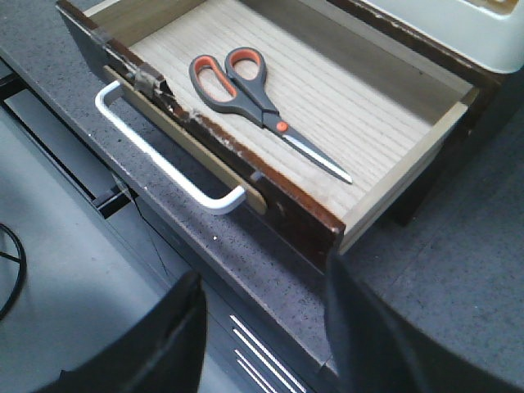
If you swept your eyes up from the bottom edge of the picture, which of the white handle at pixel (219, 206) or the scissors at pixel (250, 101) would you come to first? the white handle
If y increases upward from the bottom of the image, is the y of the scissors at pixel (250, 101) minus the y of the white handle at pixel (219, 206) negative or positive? positive
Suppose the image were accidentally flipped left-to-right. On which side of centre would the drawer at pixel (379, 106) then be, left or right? left
